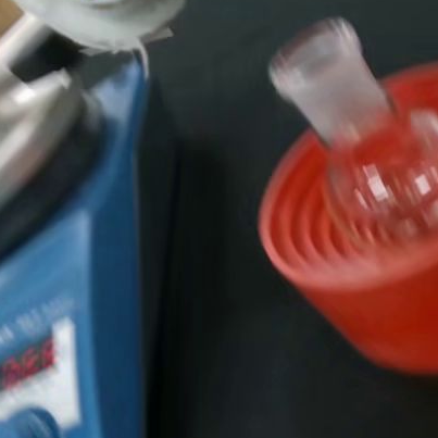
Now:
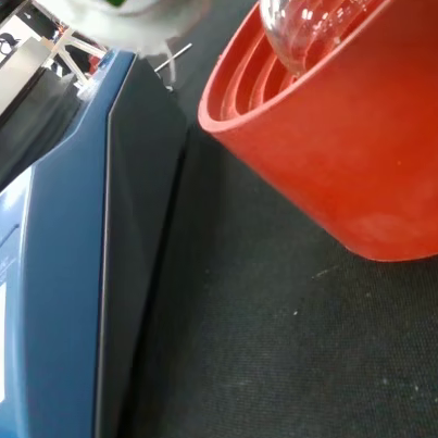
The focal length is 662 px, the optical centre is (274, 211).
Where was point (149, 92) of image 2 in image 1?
[155, 118]
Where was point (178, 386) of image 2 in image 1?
[198, 415]
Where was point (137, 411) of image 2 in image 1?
[159, 426]
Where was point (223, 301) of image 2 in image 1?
[235, 350]
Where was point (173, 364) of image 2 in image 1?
[190, 394]
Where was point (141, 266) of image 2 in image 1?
[155, 296]
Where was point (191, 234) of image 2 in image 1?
[195, 270]
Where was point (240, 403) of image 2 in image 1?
out of view
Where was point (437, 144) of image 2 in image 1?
out of view
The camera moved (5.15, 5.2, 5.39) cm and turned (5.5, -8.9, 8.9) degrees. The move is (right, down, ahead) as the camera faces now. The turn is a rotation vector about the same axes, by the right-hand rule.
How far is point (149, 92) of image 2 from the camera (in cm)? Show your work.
Same point in image 1: (155, 118)
Lens distortion: small
Without the rotation = (155, 118) rotated by (-5.5, 8.9, -8.9) degrees = (252, 194)
Disparity in x = 252 - 149 = 103 px
Pixels from centre = 252 - 274 = -22 px
Depth = (focal length * move right - pixels from centre * move ahead) / disparity = (662 * 5.15 - (-22) * 5.39) / 103 = (3409.3 - (-118.58)) / 103 = 3527.88 / 103 = 34.3 cm
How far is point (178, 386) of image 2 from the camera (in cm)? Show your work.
Same point in image 1: (198, 415)
Lens distortion: small
Without the rotation = (198, 415) rotated by (-5.5, 8.9, -8.9) degrees = (339, 488)
Disparity in x = 339 - 178 = 161 px
Pixels from centre = 339 - 274 = 65 px
Depth = (focal length * move right - pixels from centre * move ahead) / disparity = (662 * 5.15 - 65 * 5.39) / 161 = (3409.3 - 350.35) / 161 = 3058.95 / 161 = 19.0 cm
